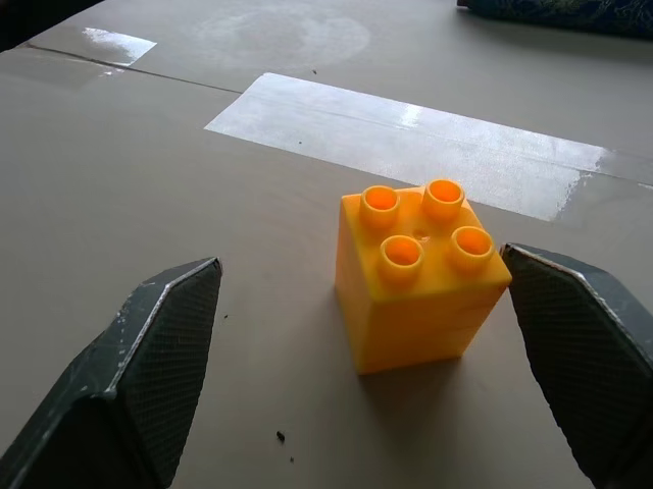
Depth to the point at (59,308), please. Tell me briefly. Roughly 11.1 centimetres from the viewpoint.
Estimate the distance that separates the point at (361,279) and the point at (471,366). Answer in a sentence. I'd say 4.4 centimetres.
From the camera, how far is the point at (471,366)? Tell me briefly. Maybe 10.7 centimetres.
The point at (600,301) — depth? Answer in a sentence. Its depth is about 6.6 centimetres.
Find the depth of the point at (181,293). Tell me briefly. Around 7.6 centimetres.
